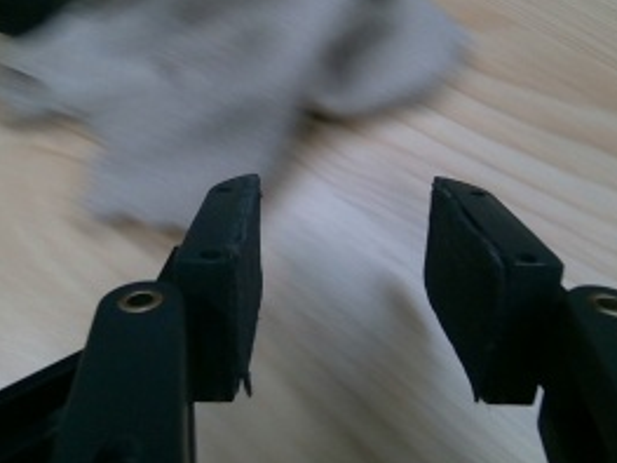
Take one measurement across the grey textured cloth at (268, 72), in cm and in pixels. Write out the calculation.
Physical size: about 12.9 cm
Edges: (5, 72), (446, 72)
Size in pixels = 446 - 5 = 441 px
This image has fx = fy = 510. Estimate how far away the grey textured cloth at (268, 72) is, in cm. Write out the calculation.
Distance from the camera = focal length * physical size / size in pixels = 510 * 12.9 / 441 = 14.9 cm
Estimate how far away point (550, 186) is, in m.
0.133
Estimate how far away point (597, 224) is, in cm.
12.8
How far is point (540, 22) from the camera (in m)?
0.160
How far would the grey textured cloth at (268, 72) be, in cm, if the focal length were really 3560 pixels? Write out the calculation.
Distance from the camera = focal length * physical size / size in pixels = 3560 * 12.9 / 441 = 104.1 cm
